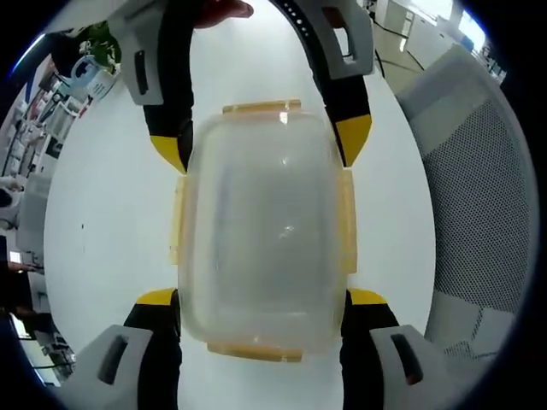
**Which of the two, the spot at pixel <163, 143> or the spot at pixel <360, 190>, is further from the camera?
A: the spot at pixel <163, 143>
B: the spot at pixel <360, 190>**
B

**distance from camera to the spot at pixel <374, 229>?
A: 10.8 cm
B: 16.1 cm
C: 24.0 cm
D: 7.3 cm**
B

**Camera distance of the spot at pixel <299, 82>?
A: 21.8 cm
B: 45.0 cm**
A

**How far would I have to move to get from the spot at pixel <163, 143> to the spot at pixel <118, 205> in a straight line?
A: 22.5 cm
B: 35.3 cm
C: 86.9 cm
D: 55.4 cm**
A

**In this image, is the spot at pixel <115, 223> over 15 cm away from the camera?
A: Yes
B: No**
A

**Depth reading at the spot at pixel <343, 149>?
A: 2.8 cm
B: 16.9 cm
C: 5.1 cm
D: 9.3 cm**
D

